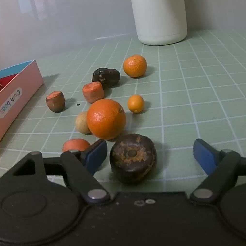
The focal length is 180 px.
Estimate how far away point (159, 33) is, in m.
0.385
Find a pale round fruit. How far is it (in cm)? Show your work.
Location: (83, 122)
Edge pixels: (79, 113), (84, 134)
Size in the image = sqrt((84 - 79)^2 + (134 - 113)^2) = 22 px
Actual size: about 2.4 cm
Depth = focal length * actual size / size in the image = 180 * 2.4 / 22 = 19.6 cm
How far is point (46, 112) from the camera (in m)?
0.248
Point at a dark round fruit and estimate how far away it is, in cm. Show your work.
Location: (133, 161)
Edge pixels: (110, 162), (156, 152)
Size in the image = sqrt((156 - 110)^2 + (162 - 152)^2) = 47 px
Actual size: about 3.7 cm
Depth = focal length * actual size / size in the image = 180 * 3.7 / 47 = 14.2 cm
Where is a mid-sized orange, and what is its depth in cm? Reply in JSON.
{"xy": [135, 66], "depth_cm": 27.1}
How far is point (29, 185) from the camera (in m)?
0.053
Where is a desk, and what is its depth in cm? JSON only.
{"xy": [239, 93], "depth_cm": 21.7}
